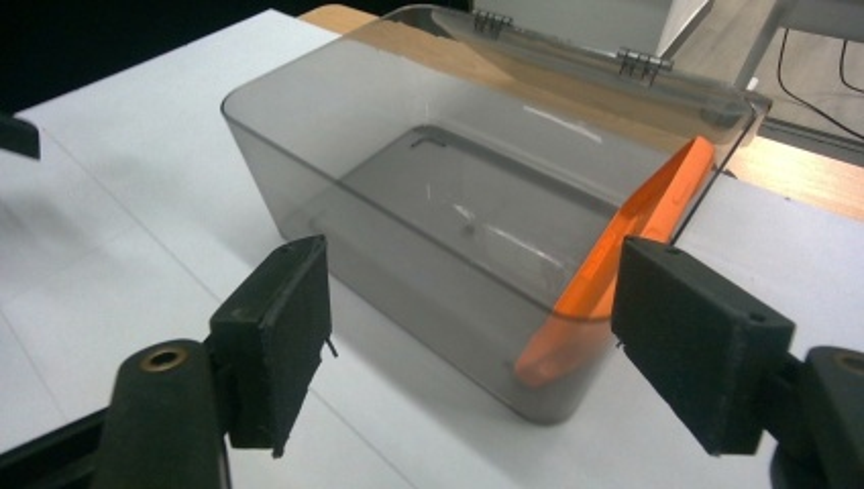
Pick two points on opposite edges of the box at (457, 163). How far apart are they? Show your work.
Actual size: about 19.7 cm
Endpoints: (370, 301), (539, 35)
Apparent size = sqrt((539 - 370)^2 + (301 - 35)^2) = 315 px
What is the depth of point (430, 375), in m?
0.234
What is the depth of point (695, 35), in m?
1.778
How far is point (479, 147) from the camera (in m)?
0.356
